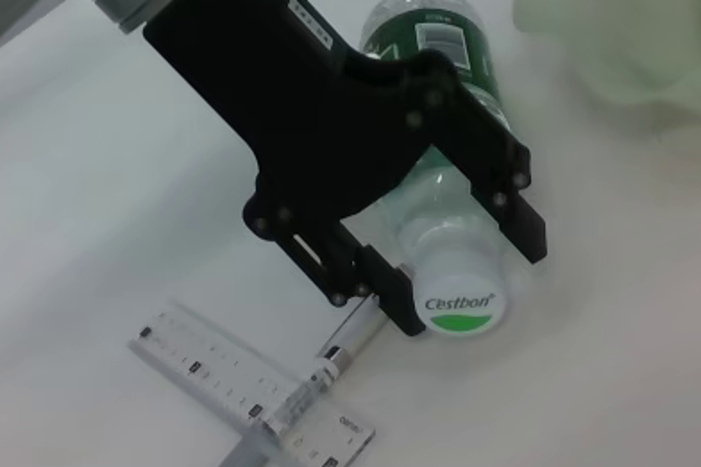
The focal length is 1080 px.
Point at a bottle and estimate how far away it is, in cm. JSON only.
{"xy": [449, 240], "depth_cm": 38.5}
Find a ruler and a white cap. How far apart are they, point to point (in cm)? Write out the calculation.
Ruler: pixel (274, 407), depth ≈ 40.9 cm
White cap: pixel (458, 281), depth ≈ 37.4 cm
Difference across the image ≈ 8.3 cm
Depth difference = 40.9 - 37.4 = 3.5 cm
Straight-line distance = sqrt(difference across the image^2 + depth difference^2) = sqrt(8.3^2 + 3.5^2) = 9.0 cm
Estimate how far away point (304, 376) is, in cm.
42.0
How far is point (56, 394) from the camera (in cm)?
49.3
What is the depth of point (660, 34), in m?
0.464
